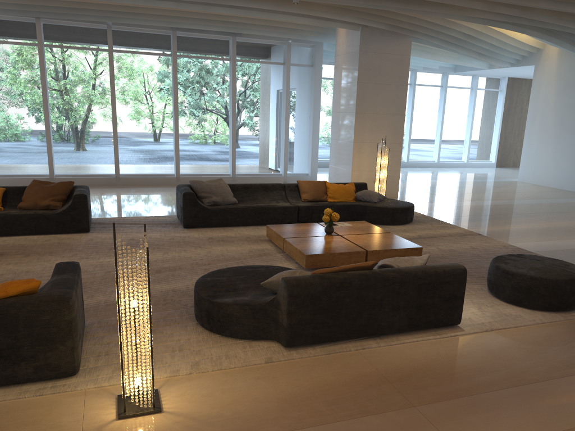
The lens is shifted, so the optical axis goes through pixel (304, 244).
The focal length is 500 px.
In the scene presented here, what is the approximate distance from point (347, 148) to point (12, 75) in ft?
24.1

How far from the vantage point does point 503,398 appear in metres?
3.38

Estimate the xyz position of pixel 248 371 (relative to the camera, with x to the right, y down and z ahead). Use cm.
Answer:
(-41, 92, 360)

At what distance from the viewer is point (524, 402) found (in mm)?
3340

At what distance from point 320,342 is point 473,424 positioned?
52.1 inches

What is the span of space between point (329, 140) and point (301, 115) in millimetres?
4703

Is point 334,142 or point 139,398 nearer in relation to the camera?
point 139,398

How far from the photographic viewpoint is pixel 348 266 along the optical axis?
160 inches

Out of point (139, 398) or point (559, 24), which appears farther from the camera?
point (559, 24)

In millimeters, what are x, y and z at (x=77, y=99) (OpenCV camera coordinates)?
(-5073, -3247, 11131)

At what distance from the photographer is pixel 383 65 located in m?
10.7

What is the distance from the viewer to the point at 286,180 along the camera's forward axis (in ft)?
43.1

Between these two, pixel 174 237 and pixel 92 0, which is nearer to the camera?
pixel 174 237

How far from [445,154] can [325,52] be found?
659cm

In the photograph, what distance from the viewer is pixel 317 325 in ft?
12.8

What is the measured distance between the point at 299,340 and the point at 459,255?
3729mm

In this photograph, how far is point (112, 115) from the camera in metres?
11.3

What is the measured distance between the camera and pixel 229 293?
422 cm

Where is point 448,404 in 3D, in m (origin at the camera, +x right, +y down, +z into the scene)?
(0.95, 1.06, 3.28)

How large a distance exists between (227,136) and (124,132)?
243 centimetres

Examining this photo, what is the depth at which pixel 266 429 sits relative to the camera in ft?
9.68

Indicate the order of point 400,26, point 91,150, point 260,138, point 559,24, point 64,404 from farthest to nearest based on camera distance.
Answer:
point 260,138 > point 91,150 > point 400,26 > point 559,24 > point 64,404

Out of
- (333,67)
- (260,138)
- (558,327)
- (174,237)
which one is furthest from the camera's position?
(333,67)
